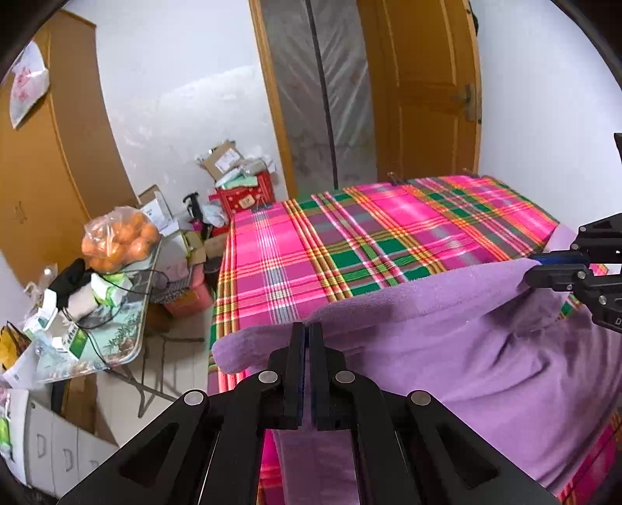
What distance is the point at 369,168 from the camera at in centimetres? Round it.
191 centimeters
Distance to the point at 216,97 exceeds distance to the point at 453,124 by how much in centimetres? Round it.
14 centimeters
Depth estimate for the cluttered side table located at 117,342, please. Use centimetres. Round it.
43 centimeters
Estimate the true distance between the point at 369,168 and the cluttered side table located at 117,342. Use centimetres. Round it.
206 centimeters
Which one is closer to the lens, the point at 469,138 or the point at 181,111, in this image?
the point at 469,138
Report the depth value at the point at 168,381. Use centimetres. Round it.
92 centimeters
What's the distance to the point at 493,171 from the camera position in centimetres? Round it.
95 centimeters
